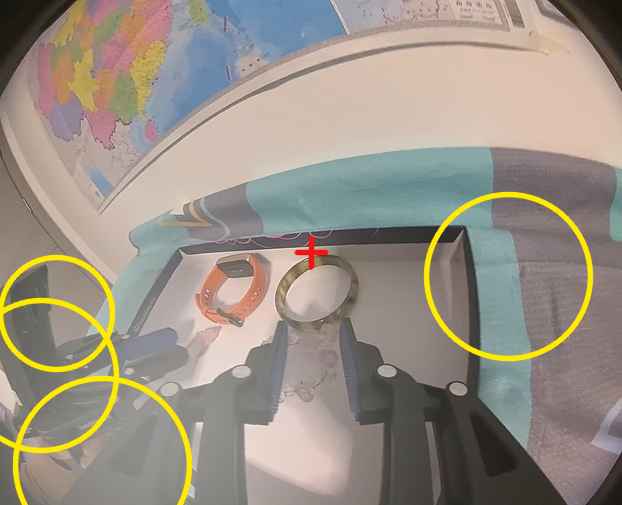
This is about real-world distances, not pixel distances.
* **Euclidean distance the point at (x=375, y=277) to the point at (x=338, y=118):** 5.6 inches
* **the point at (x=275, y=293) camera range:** 7.0 inches
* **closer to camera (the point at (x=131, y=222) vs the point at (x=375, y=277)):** The point at (x=375, y=277)
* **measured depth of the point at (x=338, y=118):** 7.1 inches
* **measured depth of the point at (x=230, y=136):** 8.8 inches
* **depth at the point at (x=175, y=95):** 7.3 inches
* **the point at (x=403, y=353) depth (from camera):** 4.8 inches
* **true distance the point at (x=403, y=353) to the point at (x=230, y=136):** 10.3 inches
